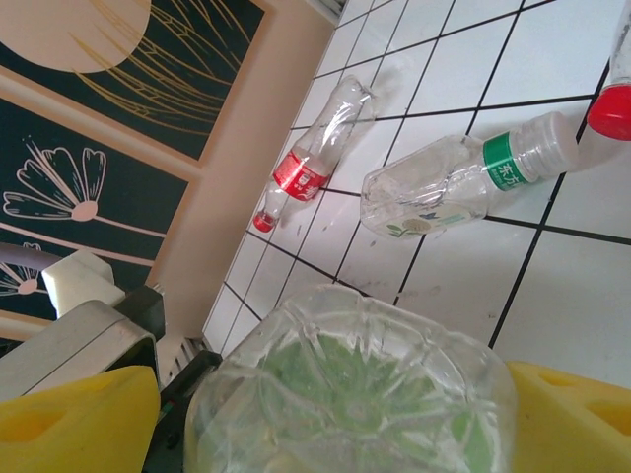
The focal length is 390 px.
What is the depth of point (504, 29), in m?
0.364
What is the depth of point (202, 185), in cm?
72.4
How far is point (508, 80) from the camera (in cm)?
33.8
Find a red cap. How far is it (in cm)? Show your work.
Position in the image: (609, 113)
Edges: (609, 87), (609, 137)
Apparent size = 137 − 87 = 50 px
Actual size ≈ 2.8 cm
Distance = focal length × actual size ÷ apparent size = 390 × 2.8 ÷ 50 = 21.8 cm
